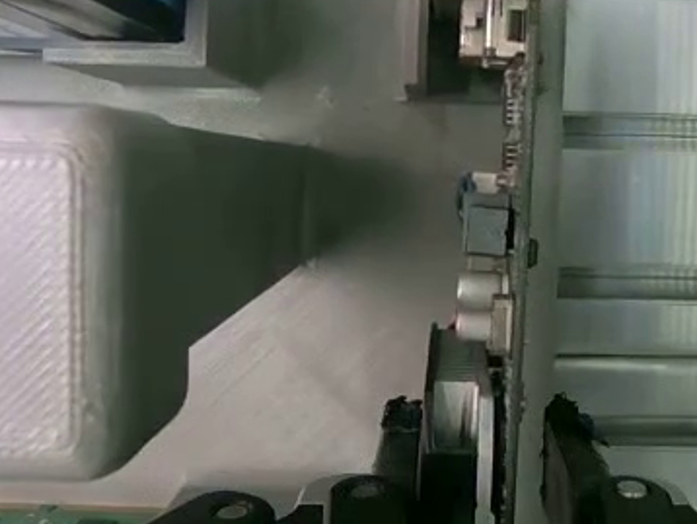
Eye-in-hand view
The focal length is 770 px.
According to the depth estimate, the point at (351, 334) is 20.0 cm from the camera.
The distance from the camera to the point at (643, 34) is 18.7 cm.
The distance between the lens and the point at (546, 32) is 18.4 cm.
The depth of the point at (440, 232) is 19.4 cm.
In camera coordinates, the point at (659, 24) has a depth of 18.7 cm.
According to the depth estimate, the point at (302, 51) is 19.2 cm from the camera.
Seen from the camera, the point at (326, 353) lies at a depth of 20.1 cm.
